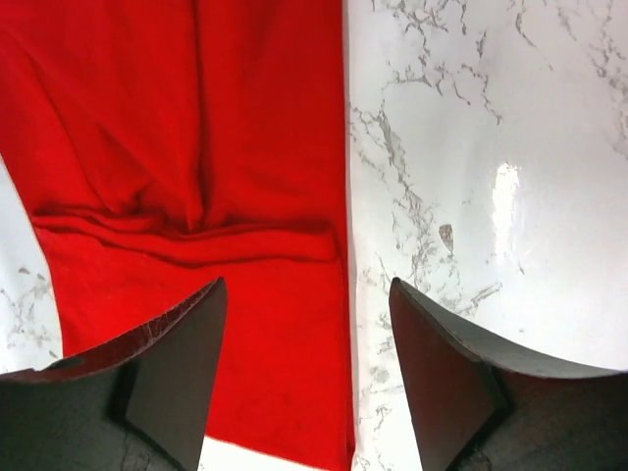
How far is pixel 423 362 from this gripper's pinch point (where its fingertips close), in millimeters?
57

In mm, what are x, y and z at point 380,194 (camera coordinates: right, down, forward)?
(37, -23, 208)

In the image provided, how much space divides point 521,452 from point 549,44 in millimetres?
166

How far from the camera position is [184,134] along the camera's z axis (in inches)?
8.71

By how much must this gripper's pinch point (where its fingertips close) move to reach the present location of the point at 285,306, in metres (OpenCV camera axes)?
(-0.015, 0.024, 0.095)

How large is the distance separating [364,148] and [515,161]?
2.87 inches

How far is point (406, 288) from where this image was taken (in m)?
0.130

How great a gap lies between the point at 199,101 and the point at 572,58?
18.2 cm

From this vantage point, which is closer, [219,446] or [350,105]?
[350,105]

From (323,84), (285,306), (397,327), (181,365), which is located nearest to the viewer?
(181,365)

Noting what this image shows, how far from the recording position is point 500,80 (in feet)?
0.560

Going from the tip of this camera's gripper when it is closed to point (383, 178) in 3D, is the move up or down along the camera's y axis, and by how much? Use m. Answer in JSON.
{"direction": "up", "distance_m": 0.052}

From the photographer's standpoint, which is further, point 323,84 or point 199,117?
point 199,117

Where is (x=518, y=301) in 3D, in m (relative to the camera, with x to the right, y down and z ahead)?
(0.111, 0.035, 0.204)

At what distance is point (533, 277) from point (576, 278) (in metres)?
0.019

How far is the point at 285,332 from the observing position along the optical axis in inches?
9.92

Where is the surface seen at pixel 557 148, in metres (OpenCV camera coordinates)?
(0.112, -0.040, 0.173)

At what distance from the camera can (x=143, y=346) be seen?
8.4 cm

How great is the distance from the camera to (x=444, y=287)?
215 mm

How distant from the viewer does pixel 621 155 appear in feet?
0.545

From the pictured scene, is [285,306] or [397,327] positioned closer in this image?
[397,327]

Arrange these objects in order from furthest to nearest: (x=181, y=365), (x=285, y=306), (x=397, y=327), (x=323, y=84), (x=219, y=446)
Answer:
(x=219, y=446), (x=285, y=306), (x=323, y=84), (x=397, y=327), (x=181, y=365)

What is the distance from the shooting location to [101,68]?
0.726ft

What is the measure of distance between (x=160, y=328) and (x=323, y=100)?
0.143 meters

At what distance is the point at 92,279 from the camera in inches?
11.62

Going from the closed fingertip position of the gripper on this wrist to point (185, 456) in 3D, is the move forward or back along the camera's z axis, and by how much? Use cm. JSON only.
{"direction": "back", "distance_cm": 4.8}

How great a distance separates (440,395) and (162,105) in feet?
0.677
